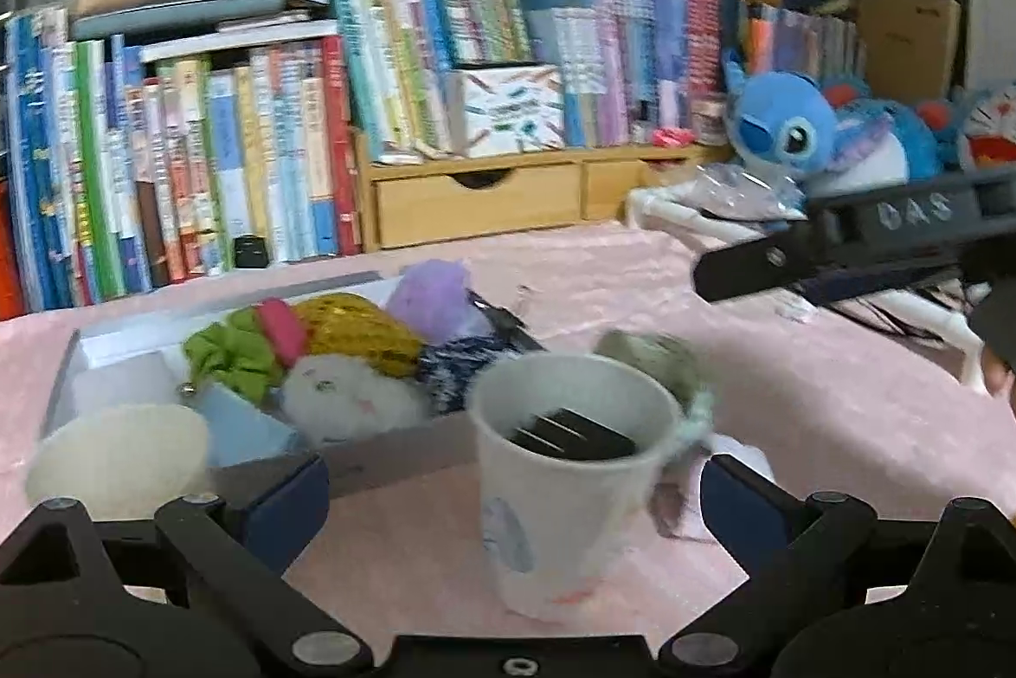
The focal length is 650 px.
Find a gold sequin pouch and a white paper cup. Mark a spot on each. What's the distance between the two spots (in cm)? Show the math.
Gold sequin pouch: at (356, 322), depth ≈ 39.1 cm
White paper cup: at (567, 478), depth ≈ 19.7 cm
Difference across the image ≈ 12.4 cm
Depth difference = 39.1 - 19.7 = 19.4 cm
Straight-line distance = √(difference across the image² + depth difference²) = √(12.4² + 19.4²) = 23.0 cm
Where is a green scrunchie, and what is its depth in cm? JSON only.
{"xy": [232, 358], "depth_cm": 36.0}
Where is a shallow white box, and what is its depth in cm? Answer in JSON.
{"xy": [91, 349], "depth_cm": 40.8}
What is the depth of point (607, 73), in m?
0.73
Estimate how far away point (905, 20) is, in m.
0.71
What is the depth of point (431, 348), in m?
0.39
